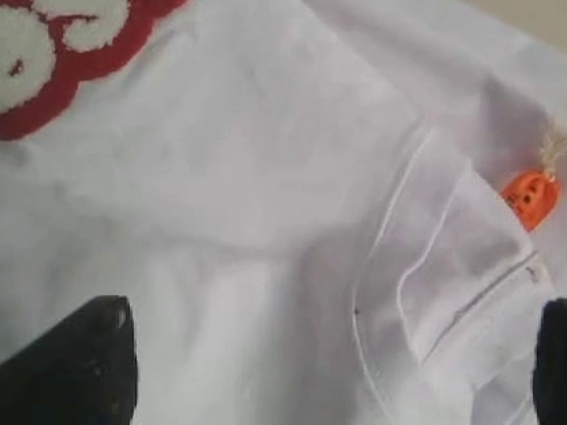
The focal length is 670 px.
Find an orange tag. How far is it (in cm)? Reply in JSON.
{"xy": [533, 193], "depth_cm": 24.9}
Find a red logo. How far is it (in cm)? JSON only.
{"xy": [78, 8], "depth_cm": 26.6}
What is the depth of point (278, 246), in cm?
25.6
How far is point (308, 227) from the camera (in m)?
0.257
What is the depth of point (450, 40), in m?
0.287
